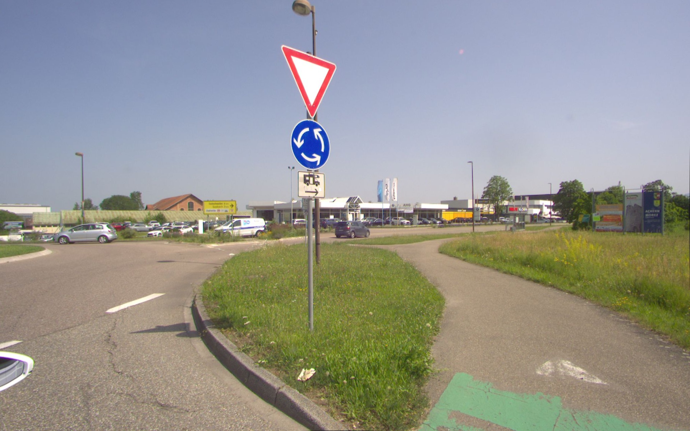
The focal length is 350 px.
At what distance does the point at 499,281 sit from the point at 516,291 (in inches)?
50.3

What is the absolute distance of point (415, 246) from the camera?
72.4ft

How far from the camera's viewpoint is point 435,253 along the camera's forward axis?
703 inches

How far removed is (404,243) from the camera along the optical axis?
80.5ft

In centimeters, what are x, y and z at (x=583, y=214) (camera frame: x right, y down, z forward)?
(2839, -85, 4210)

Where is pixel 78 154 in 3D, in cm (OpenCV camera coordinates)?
(-2549, -625, 3373)

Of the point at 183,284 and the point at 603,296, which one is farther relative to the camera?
the point at 183,284

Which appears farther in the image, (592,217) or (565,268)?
(592,217)

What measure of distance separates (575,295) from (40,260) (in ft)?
54.2

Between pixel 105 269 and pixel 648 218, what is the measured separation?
136 ft

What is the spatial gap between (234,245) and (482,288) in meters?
18.4

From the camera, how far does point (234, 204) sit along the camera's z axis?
86.5 feet

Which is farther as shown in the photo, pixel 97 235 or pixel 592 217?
pixel 592 217

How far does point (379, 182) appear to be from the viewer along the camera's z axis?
199ft

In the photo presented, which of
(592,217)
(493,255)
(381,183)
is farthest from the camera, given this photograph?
(381,183)

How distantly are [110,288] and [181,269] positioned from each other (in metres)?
3.13

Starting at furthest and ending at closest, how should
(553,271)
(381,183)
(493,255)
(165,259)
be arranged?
(381,183) → (165,259) → (493,255) → (553,271)

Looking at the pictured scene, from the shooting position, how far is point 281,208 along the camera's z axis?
76.1m

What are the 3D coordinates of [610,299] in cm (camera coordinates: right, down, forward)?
(499, 139, 664)

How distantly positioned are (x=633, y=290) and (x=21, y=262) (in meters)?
17.1

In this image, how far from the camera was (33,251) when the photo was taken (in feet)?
47.8

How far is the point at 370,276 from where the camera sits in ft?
30.5

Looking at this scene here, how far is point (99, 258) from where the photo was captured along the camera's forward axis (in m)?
13.6
